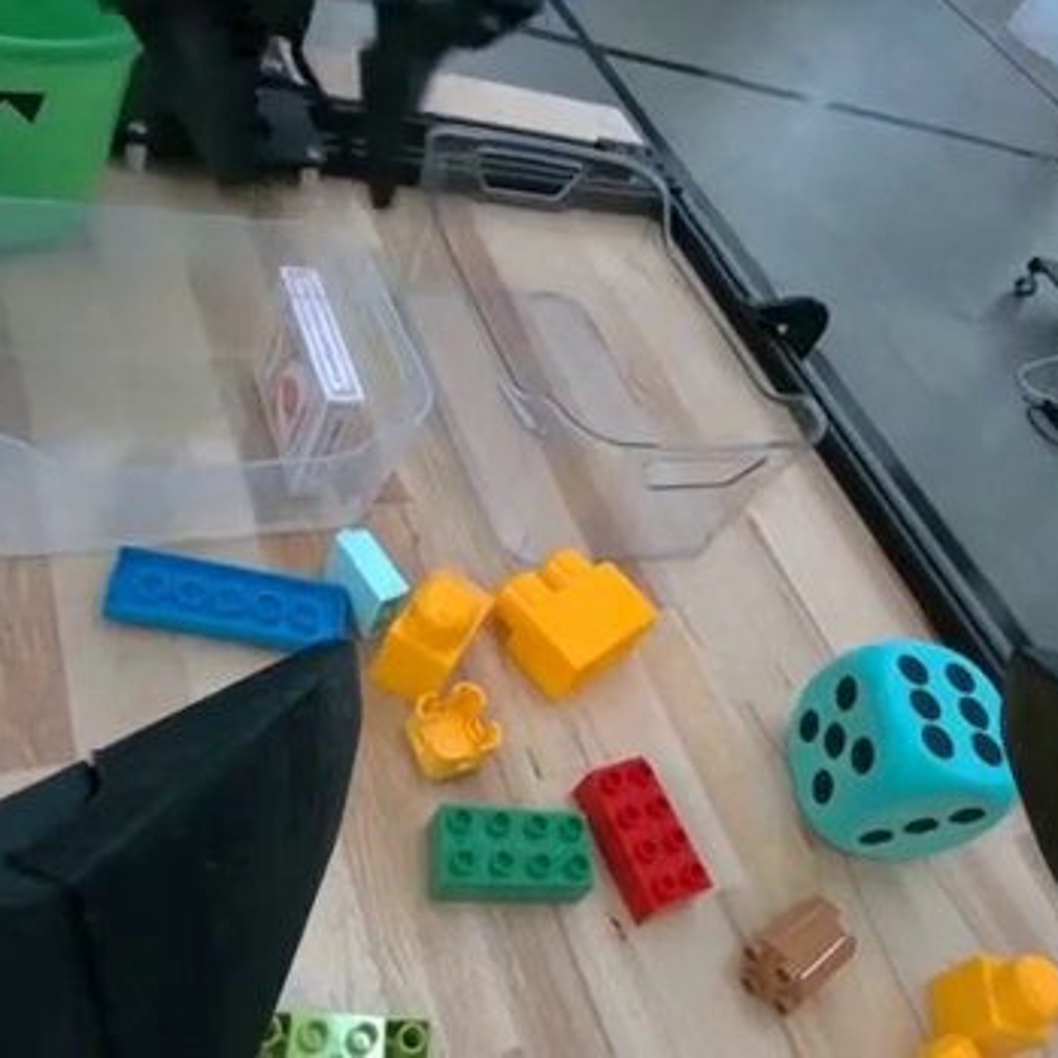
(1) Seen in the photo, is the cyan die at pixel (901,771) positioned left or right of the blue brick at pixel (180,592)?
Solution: right
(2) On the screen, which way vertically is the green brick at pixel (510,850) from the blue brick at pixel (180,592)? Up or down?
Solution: down
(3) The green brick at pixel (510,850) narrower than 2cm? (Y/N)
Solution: N
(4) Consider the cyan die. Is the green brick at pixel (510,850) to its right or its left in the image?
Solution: left
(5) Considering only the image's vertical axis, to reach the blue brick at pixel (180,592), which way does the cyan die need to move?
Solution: up
